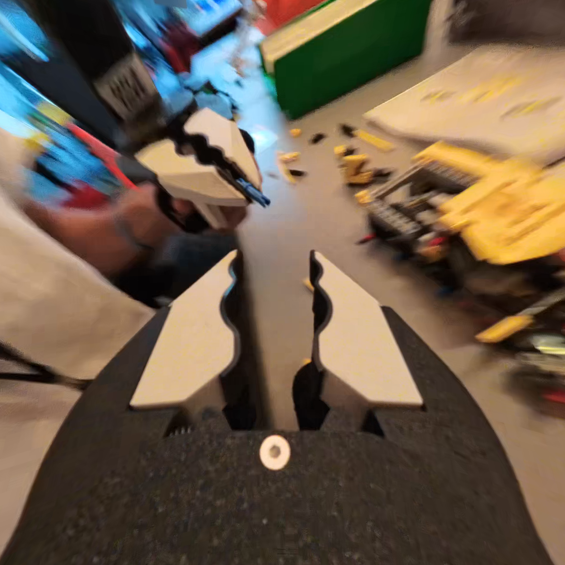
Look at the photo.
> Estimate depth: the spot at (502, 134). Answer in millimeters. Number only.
242
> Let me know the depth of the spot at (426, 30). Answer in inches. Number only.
16.7
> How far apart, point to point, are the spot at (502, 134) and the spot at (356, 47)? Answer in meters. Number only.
0.322
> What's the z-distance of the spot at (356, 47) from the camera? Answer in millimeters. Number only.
419
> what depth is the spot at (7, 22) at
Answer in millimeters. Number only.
2764
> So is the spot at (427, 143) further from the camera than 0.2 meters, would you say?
yes
